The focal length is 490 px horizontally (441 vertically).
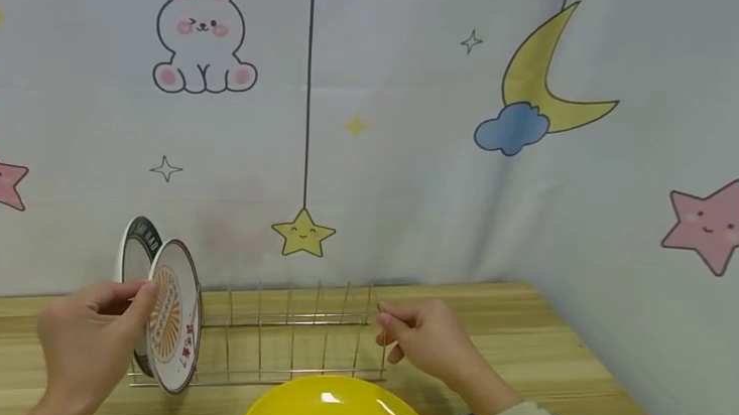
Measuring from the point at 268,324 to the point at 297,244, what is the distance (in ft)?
0.447

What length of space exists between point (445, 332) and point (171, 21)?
0.457 metres

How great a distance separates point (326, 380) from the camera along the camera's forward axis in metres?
0.521

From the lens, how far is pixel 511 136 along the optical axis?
690 mm

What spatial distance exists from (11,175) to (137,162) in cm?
15.4

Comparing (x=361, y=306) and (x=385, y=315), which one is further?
(x=361, y=306)

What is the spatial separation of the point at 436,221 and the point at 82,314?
49.4 cm

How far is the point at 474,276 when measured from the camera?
776 mm

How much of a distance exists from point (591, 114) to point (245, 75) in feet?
1.430

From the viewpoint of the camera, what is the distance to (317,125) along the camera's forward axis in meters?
0.617

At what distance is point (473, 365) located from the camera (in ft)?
1.510

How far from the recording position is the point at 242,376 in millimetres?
545

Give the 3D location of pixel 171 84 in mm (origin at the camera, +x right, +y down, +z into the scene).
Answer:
(-227, -158, 550)

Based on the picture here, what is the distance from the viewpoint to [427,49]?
602mm

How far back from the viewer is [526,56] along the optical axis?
2.100ft

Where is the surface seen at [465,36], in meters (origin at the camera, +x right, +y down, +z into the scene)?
(0.103, -0.212, 0.608)

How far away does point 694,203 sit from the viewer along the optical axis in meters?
0.589

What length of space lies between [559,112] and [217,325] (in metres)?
0.533

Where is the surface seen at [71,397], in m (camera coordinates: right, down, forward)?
(-0.214, 0.153, 0.314)
